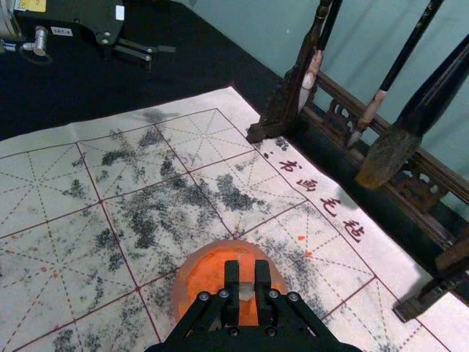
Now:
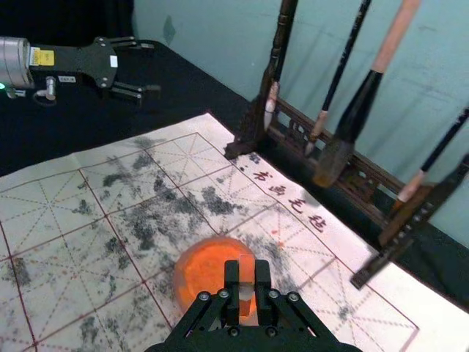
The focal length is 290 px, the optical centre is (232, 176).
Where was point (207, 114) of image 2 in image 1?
[230, 87]
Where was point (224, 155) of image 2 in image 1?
[246, 138]
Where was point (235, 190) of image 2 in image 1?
[256, 181]
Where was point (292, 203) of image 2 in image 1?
[325, 203]
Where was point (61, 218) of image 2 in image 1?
[48, 200]
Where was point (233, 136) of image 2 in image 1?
[258, 115]
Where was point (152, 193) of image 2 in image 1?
[158, 178]
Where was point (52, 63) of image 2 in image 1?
[43, 9]
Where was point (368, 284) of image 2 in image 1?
[417, 318]
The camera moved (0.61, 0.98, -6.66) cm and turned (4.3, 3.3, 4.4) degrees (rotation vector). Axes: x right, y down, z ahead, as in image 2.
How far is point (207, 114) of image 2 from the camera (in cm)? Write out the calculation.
Match in image 1: (230, 87)
Lens distortion: small
Without the rotation = (230, 87) rotated by (-4.3, -3.3, -4.4) degrees = (208, 111)
Parallax in y = 111 - 114 = -3 px, too small to triangulate
Depth ≈ 54.4 cm
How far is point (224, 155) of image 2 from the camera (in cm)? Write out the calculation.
Match in image 1: (246, 138)
Lens distortion: small
Without the rotation = (246, 138) rotated by (-4.3, -3.3, -4.4) degrees = (227, 160)
Parallax in y = 160 - 155 = 5 px, too small to triangulate
Depth ≈ 45.6 cm
